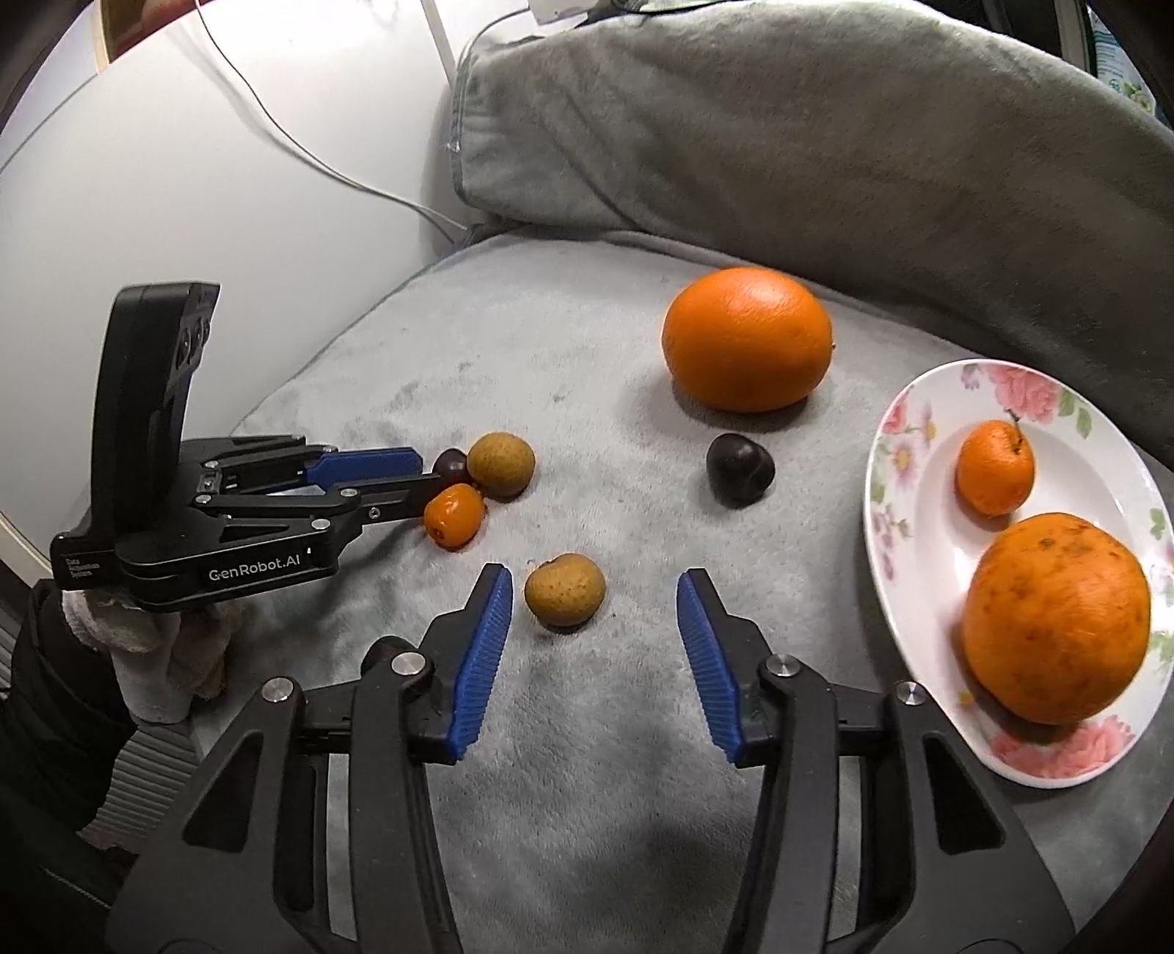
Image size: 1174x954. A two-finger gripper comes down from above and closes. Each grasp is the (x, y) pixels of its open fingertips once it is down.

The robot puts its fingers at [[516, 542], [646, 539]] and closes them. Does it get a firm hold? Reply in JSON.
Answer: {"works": false, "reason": "misses"}

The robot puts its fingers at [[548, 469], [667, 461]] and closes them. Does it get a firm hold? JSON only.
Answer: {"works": false, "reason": "misses"}

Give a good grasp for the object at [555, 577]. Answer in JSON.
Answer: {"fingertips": [[508, 630], [628, 558]]}

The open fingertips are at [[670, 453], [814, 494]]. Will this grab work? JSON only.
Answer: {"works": true}

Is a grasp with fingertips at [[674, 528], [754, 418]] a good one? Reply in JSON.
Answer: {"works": false, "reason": "blocked"}

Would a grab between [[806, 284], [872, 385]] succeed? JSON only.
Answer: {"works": false, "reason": "slips"}

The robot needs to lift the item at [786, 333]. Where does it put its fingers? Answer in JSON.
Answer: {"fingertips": [[647, 357], [840, 345]]}

